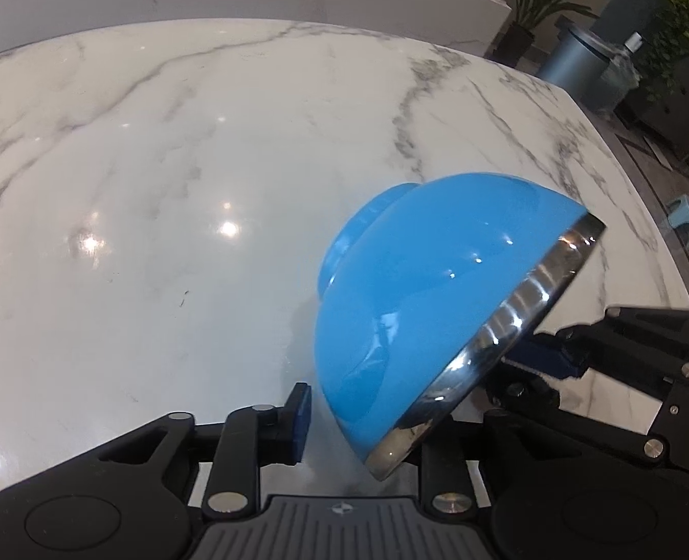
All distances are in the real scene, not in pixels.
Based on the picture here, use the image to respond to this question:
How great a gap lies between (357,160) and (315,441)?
18.6 centimetres

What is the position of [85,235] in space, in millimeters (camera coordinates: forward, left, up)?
(177, 144, 27)

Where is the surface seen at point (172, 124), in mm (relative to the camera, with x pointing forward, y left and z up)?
(230, 119, 109)

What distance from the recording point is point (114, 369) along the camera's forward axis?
0.152 meters

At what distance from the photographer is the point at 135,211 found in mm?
193

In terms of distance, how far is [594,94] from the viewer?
1505 millimetres

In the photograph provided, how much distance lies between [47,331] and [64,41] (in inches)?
12.63

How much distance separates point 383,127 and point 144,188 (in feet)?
0.609

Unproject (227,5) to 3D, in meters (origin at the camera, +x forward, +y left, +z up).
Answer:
(0.988, 0.384, 0.922)

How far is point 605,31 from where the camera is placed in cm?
139.9

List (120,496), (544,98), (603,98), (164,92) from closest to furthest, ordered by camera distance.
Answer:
(120,496) < (164,92) < (544,98) < (603,98)

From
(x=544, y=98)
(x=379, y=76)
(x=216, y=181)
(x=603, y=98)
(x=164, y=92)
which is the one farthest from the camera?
(x=603, y=98)

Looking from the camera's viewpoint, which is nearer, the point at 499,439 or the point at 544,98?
the point at 499,439

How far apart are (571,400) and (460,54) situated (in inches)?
16.85

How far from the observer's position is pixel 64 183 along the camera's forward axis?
18.7 cm

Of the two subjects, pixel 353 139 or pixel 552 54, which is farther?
pixel 552 54

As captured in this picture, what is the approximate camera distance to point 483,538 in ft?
0.162

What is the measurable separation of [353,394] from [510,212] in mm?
61

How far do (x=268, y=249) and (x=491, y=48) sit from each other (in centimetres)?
180.4

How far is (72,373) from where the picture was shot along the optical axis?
0.472ft

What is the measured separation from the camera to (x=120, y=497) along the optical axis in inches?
2.07

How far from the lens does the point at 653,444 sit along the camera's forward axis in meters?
0.083
